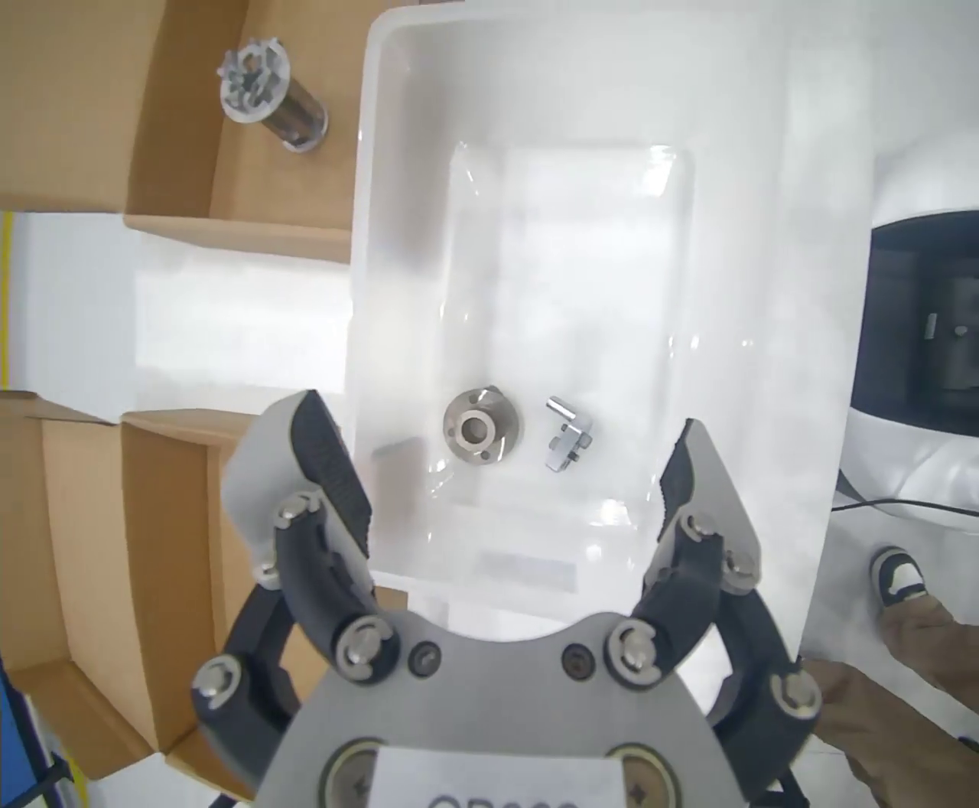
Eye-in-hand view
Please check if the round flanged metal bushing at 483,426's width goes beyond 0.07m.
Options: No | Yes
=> No
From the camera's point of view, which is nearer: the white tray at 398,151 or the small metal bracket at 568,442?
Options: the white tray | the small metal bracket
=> the white tray
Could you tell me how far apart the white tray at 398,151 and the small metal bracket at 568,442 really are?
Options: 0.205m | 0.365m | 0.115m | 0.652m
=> 0.205m
